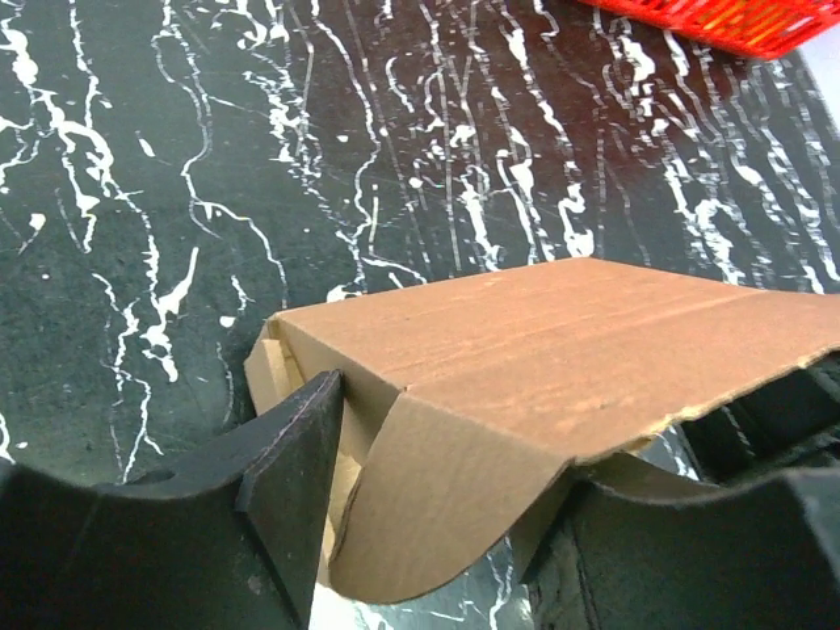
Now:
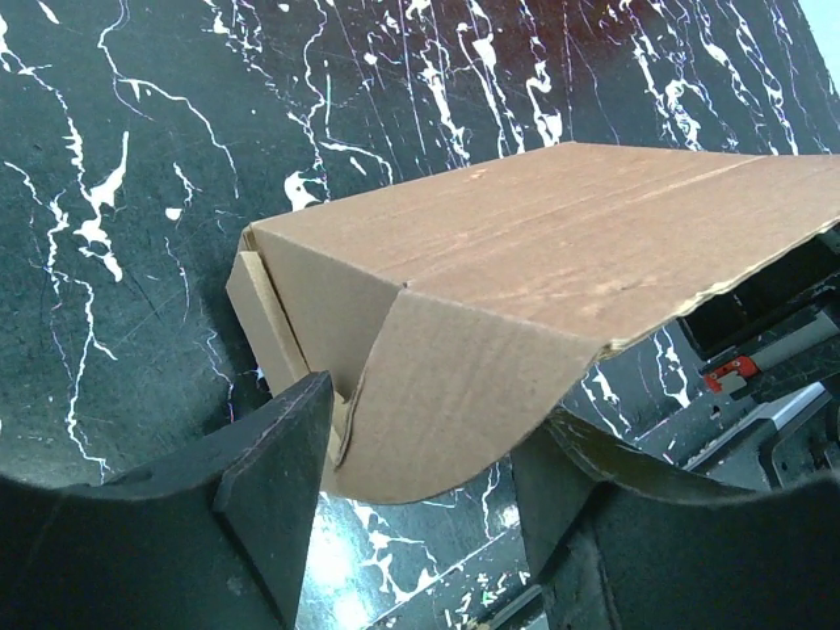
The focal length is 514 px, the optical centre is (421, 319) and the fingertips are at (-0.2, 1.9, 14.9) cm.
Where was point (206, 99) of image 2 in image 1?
[267, 219]
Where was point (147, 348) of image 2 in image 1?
[190, 445]
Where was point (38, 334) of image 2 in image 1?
[99, 427]
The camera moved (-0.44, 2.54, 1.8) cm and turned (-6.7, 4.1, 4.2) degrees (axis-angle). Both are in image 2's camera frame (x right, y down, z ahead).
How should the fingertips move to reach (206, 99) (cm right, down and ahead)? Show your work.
Same point in image 1: (267, 219)
Lens distortion: small
Without the rotation = (267, 219) rotated by (6.7, -4.1, -4.2) degrees = (211, 165)
Parallax in y = 165 - 99 = 66 px
Pixels from centre = 165 - 319 = -154 px
Depth = (focal length · move down - pixels from centre · move ahead) / parallax = (514 · 2.54 - (-154) · 1.8) / 66 = (1305.56 - (-277.2)) / 66 = 1582.76 / 66 = 24.0 cm
Right of the camera ≈ -10.2 cm
Down from the camera ≈ -10.5 cm
Offset = (right, down, depth) - fingertips = (-10.2, -10.5, 24.0) - (-0.2, 1.9, 14.9) = (-10.0, -12.4, 9.1) cm
Is that point where the fingertips would close? no
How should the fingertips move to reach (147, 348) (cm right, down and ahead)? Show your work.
Same point in image 1: (190, 445)
Lens distortion: small
Without the rotation = (190, 445) rotated by (6.7, -4.1, -4.2) degrees = (158, 404)
Parallax in y = 404 - 348 = 56 px
Pixels from centre = 404 - 319 = 85 px
Depth = (focal length · move down - pixels from centre · move ahead) / parallax = (514 · 2.54 - 85 · 1.8) / 56 = (1305.56 - 153) / 56 = 1152.56 / 56 = 20.6 cm
Right of the camera ≈ -11.1 cm
Down from the camera ≈ 1.2 cm
Offset = (right, down, depth) - fingertips = (-11.1, 1.2, 20.6) - (-0.2, 1.9, 14.9) = (-10.9, -0.7, 5.7) cm
Is that point where the fingertips would close? no
